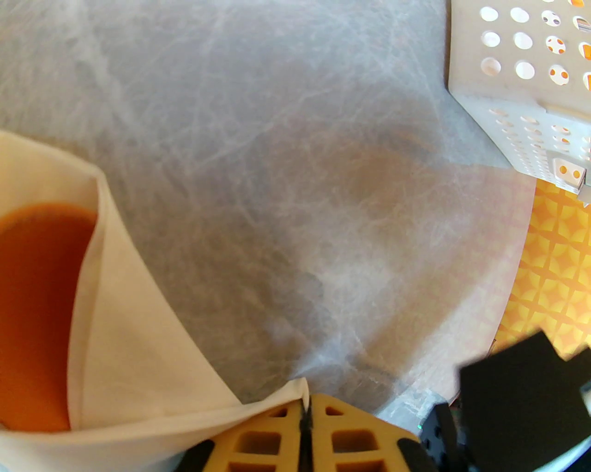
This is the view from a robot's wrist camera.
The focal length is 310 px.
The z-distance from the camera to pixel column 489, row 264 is 24.2 cm.
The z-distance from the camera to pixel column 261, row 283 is 7.9 cm.
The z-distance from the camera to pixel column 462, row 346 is 28.0 cm.
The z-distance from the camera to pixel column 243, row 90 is 5.9 cm.
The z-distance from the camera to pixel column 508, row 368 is 6.2 cm.
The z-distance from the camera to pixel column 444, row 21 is 9.9 cm.
